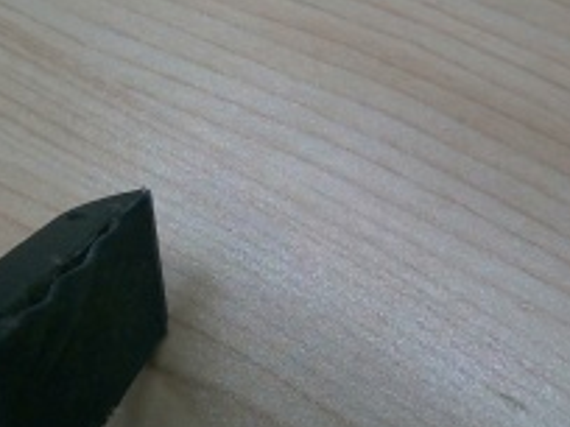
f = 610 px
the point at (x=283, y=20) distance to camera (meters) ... 0.12
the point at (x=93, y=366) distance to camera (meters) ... 0.07
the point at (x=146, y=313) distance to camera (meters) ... 0.08
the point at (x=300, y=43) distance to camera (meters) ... 0.12
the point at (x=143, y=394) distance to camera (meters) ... 0.10
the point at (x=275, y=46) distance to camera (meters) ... 0.12
